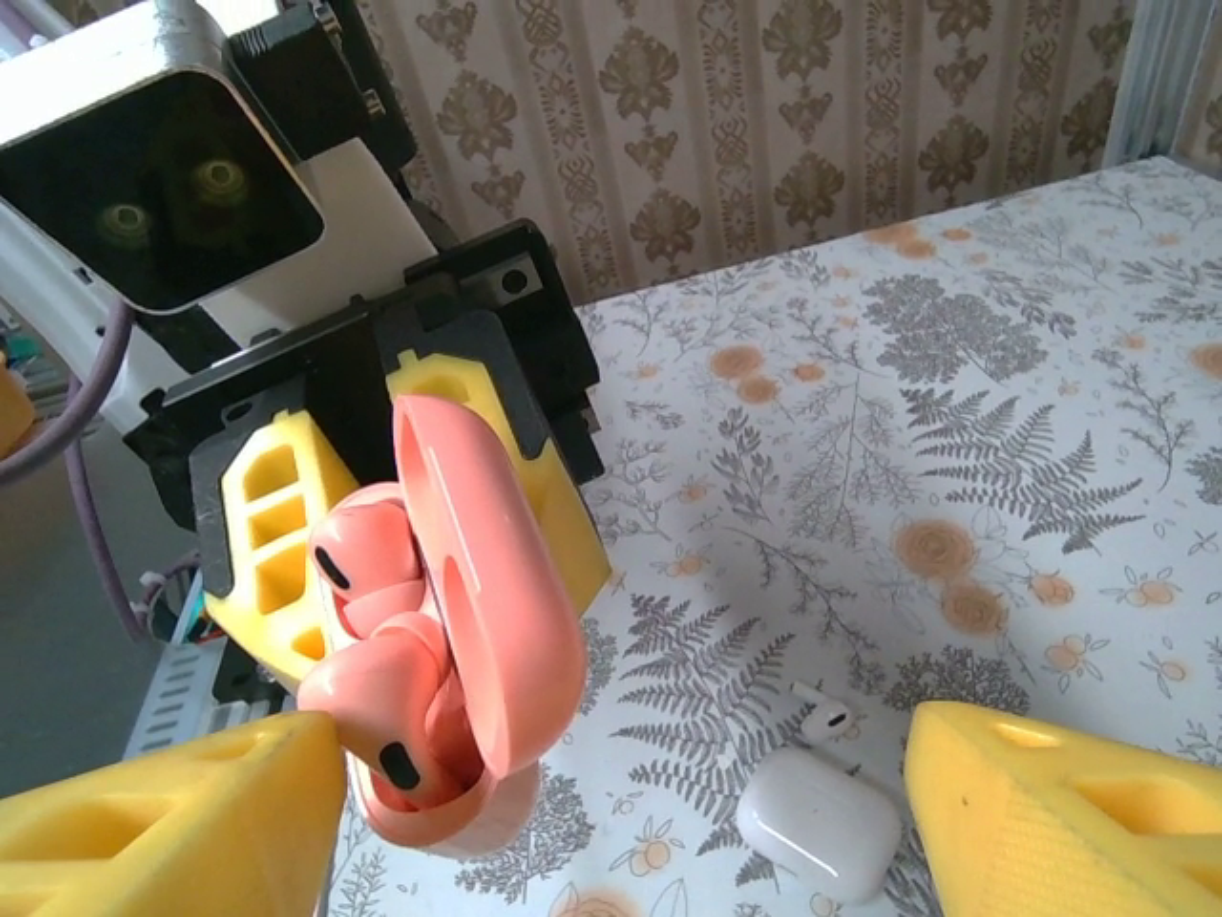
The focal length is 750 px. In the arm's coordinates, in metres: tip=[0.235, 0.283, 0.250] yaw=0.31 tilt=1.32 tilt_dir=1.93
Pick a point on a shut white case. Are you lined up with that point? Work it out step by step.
Shut white case: pixel (818, 822)
Going straight down, the gripper lands at: (626, 742)
Gap right in the image ≈ 0.039 m
Gap up in the image ≈ 0.080 m (as if seen from straight overhead; perspective puts the point's pixel below the landing spot)
Image right, in the arm's axes = (cos(yaw), sin(yaw)) = (cos(0.31), sin(0.31)) = (0.952, 0.305)
Image up, in the arm's axes = (-sin(yaw), cos(yaw)) = (-0.305, 0.952)
Move = gap right * image right + gap up * image up = 0.039 * (0.952, 0.305) + 0.080 * (-0.305, 0.952) = (0.013, 0.088) m
New position = tip + move = (0.235, 0.283) + (0.013, 0.088) = (0.248, 0.371) m
Distance to move = sqrt(0.013^2 + 0.088^2) = 0.089 m
Lined up (within 0.02 m)? 0.089 >= 0.02, so no
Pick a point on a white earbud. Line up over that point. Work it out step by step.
White earbud: pixel (827, 723)
Going straight down, the gripper lands at: (626, 742)
Gap right in the image ≈ 0.053 m
Gap up in the image ≈ 0.126 m
Image right, in the arm's axes = (cos(yaw), sin(yaw)) = (cos(0.31), sin(0.31)) = (0.952, 0.305)
Image up, in the arm's axes = (-sin(yaw), cos(yaw)) = (-0.305, 0.952)
Move = gap right * image right + gap up * image up = 0.053 * (0.952, 0.305) + 0.126 * (-0.305, 0.952) = (0.012, 0.136) m
New position = tip + move = (0.235, 0.283) + (0.012, 0.136) = (0.247, 0.419) m
Distance to move = sqrt(0.012^2 + 0.136^2) = 0.137 m
Lined up before moving (within 0.02 m)? 0.137 >= 0.02, so no
